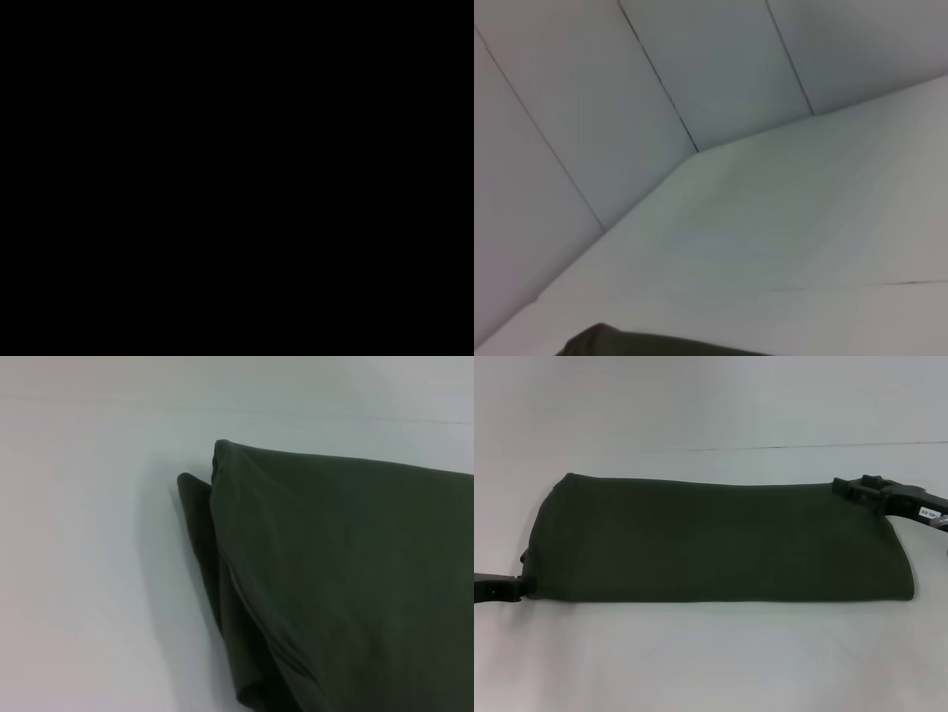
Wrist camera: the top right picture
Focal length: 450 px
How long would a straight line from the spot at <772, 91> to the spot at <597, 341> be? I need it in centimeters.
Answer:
68.7cm.
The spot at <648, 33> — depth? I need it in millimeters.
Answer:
1130mm.
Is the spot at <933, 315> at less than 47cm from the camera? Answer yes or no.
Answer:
Yes.
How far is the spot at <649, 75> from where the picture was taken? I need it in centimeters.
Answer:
118.3cm.
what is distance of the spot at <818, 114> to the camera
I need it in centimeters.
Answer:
99.5cm.
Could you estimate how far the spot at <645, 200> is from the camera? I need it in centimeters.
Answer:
109.2cm.
